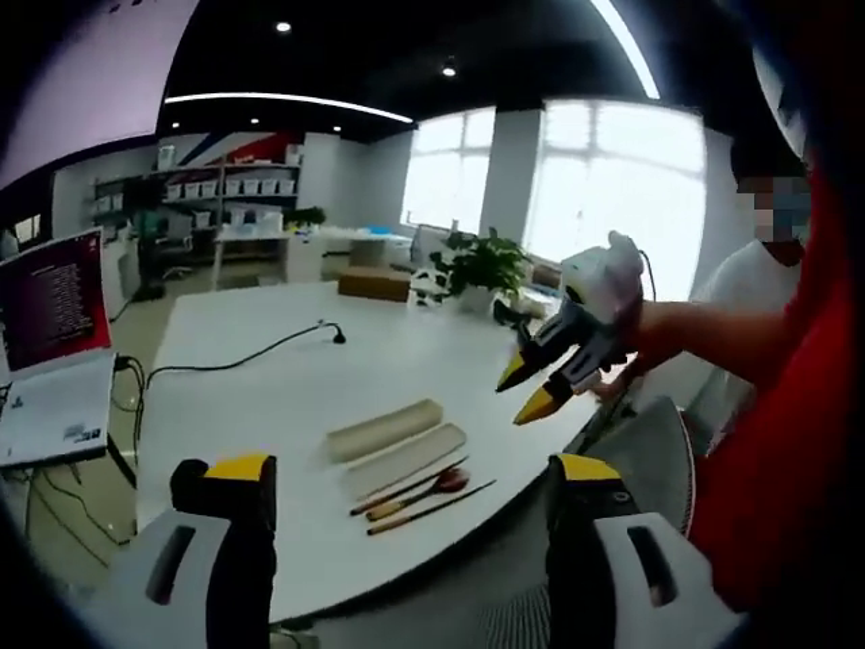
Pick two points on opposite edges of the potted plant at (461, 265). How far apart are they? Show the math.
True span ≈ 40.8 cm
Edge pixels: (429, 258), (522, 280)
Apparent span = √((522 - 429)² + (280 - 258)²) = 96 px
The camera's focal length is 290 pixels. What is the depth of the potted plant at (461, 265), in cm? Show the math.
Distance = focal length × true span / apparent span = 290 × 40.8 / 96 = 123.2 cm
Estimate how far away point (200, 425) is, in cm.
38.3
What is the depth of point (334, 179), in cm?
515.5
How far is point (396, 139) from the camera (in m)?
4.60
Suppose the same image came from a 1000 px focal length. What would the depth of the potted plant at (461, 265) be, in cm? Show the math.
Distance = focal length × true span / apparent span = 1000 × 40.8 / 96 = 425.0 cm
